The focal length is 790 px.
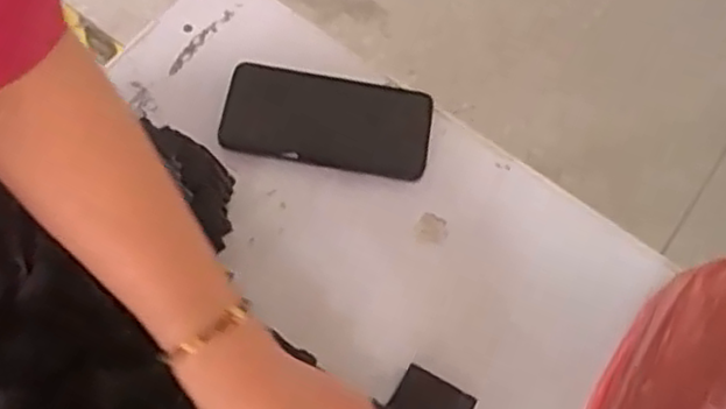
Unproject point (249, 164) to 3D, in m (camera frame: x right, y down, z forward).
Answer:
(-0.089, -0.031, 0.619)

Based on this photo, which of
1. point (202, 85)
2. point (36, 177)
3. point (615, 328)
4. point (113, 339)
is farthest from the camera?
point (202, 85)

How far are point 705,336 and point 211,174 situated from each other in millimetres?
342

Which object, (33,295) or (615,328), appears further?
(615,328)

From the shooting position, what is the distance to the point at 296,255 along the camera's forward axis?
0.601 meters

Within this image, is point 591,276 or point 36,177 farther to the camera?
point 591,276

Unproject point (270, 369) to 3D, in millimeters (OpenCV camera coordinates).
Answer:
(-48, 85, 416)

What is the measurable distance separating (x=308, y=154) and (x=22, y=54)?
290mm

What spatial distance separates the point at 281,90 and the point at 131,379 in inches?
10.78

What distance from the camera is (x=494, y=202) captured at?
2.056 feet

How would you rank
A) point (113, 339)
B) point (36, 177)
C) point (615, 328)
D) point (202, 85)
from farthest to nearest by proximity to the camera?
point (202, 85)
point (615, 328)
point (113, 339)
point (36, 177)

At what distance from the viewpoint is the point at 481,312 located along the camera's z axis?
1.958 ft

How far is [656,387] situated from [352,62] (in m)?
0.337

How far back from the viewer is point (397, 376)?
57.7 centimetres

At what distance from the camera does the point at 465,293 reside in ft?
1.976

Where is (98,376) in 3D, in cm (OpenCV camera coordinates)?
(-15.2, 9.8, 45.8)

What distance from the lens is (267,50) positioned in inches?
25.94

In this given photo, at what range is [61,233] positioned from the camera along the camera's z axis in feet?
1.366

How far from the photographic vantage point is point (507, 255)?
0.611 m

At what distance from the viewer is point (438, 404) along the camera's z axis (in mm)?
562

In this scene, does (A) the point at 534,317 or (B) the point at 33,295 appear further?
(A) the point at 534,317

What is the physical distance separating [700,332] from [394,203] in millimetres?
234

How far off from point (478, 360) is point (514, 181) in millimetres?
145
